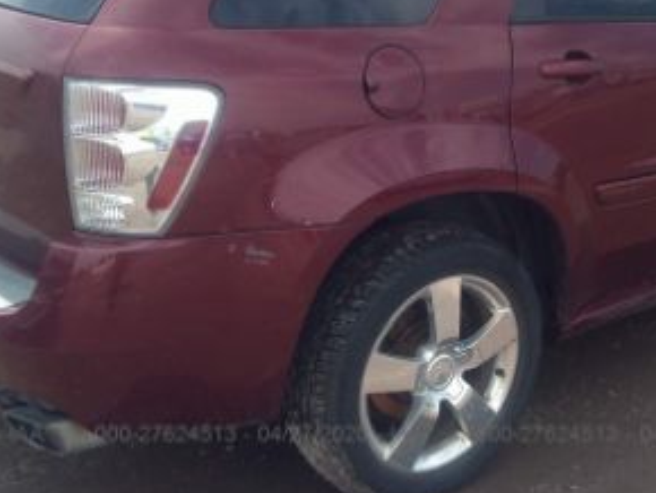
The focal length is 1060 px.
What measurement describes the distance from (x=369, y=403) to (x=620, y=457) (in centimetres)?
83

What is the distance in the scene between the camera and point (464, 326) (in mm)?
2926

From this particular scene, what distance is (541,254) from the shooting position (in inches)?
120

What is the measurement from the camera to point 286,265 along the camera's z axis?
2.43m

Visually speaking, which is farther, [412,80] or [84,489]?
[84,489]

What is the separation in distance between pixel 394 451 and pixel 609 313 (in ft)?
2.82

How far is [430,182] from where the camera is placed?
257 centimetres

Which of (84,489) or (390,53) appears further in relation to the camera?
(84,489)

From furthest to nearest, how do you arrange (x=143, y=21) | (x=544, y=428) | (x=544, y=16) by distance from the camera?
(x=544, y=428) > (x=544, y=16) > (x=143, y=21)

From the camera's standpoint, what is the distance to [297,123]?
7.83 ft

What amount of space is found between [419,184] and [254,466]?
3.51 ft

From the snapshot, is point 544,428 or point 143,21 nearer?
point 143,21

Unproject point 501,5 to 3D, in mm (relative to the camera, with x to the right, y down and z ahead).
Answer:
(451, -632, 2709)

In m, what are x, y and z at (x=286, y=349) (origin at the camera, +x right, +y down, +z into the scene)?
(-0.09, 0.24, 2.52)

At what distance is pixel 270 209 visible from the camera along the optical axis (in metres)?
2.39

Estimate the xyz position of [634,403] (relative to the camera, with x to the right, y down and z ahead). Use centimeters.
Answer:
(101, 52, 343)

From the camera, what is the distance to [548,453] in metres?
3.16

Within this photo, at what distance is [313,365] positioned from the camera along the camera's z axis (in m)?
2.60

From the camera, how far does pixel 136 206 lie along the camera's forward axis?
232cm

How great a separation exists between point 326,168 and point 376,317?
16.1 inches

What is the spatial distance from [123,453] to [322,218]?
1.20 m

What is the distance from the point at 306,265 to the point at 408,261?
0.30 meters

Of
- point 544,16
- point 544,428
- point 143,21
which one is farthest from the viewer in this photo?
point 544,428
